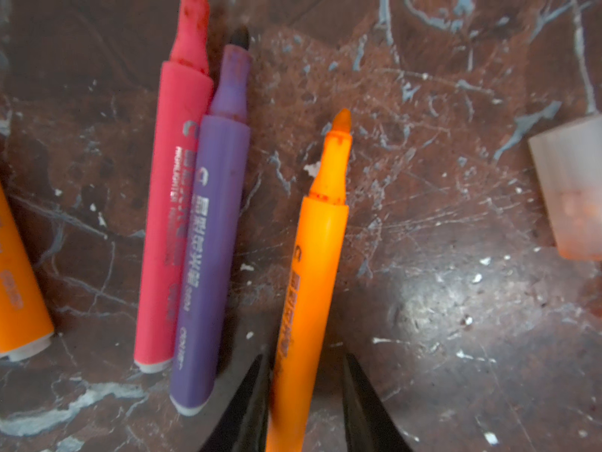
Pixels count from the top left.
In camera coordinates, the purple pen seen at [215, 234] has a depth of 81 millimetres.
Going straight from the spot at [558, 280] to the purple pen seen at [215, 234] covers 113 millimetres.
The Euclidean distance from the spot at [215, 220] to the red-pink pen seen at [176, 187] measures 16 millimetres.
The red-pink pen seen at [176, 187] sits 82 millimetres from the camera.
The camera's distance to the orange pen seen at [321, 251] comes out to 77 millimetres.
